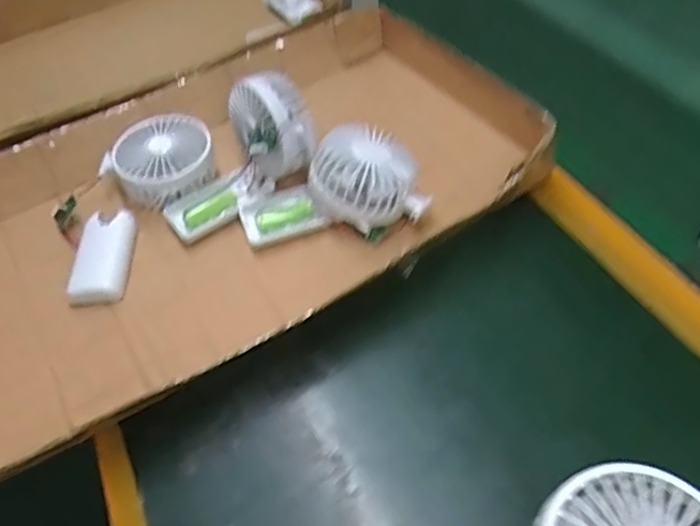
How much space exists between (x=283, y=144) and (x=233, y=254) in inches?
4.01

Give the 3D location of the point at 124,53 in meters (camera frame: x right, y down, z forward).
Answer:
(-0.344, -0.320, 0.942)

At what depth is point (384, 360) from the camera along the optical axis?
0.440 metres

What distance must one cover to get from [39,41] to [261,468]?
71.9 cm

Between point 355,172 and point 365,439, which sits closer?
point 365,439

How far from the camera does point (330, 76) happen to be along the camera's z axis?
680 mm

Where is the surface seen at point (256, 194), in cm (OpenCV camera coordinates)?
(-8.3, -6.1, 54.9)

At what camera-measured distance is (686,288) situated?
0.462m

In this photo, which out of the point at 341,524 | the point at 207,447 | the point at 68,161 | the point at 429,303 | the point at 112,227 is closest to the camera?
the point at 341,524

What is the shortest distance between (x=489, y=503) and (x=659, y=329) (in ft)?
0.577

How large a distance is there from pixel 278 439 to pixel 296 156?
248mm

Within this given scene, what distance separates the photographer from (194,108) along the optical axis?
656 millimetres

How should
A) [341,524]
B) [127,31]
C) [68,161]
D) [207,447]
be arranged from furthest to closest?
1. [127,31]
2. [68,161]
3. [207,447]
4. [341,524]

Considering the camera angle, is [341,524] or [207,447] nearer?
[341,524]

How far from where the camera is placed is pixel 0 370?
47.0 cm

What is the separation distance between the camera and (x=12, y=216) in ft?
1.879

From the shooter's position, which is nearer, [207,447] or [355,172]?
[207,447]

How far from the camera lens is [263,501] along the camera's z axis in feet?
1.251

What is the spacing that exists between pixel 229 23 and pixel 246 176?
1.753 ft

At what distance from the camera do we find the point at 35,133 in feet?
1.908

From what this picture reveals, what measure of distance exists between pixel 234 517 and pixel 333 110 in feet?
1.494

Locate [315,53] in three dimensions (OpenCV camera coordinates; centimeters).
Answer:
(-3.7, -22.6, 66.6)

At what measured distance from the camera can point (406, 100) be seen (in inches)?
26.98
